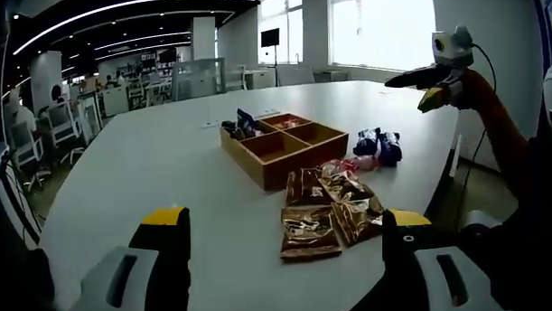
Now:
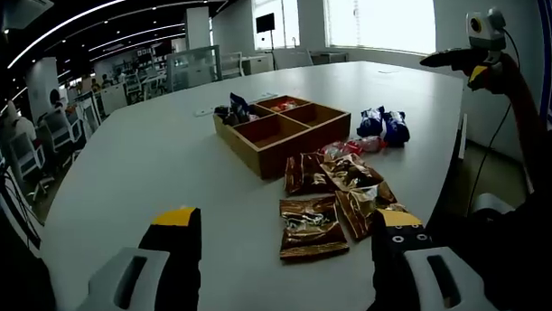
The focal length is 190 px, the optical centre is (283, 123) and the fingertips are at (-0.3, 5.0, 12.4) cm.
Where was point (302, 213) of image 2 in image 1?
[300, 220]
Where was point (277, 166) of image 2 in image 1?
[279, 179]
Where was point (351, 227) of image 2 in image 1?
[344, 234]
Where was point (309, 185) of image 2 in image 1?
[307, 197]
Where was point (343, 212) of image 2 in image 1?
[337, 220]
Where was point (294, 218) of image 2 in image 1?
[294, 224]
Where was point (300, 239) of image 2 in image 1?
[299, 242]
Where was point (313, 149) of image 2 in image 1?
[312, 165]
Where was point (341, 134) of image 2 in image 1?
[339, 152]
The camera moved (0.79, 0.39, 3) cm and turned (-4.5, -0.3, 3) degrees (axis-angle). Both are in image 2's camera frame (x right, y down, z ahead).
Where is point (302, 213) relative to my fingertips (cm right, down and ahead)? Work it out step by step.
Same point in image 1: (300, 220)
Lens distortion: too large to triangulate
Estimated depth ≈ 18.3 cm
Right of the camera ≈ 2.0 cm
Down from the camera ≈ 9.5 cm
Offset = (right, down, depth) − fingertips = (2.0, 9.5, 18.3) − (-0.3, 5.0, 12.4) = (2.3, 4.5, 5.9) cm
Between the fingers? no
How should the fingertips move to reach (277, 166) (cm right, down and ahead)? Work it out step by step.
Same point in image 1: (279, 179)
Lens distortion: small
Corrected for the turn = (279, 179) rotated by (4.5, 0.3, -3) degrees = (283, 163)
Shift in x = 283 − 277 = 6 px, too small to triangulate
Estimated depth ≈ 26.5 cm
Right of the camera ≈ -0.8 cm
Down from the camera ≈ 6.2 cm
Offset = (right, down, depth) − fingertips = (-0.8, 6.2, 26.5) − (-0.3, 5.0, 12.4) = (-0.5, 1.2, 14.1) cm
Between the fingers? no
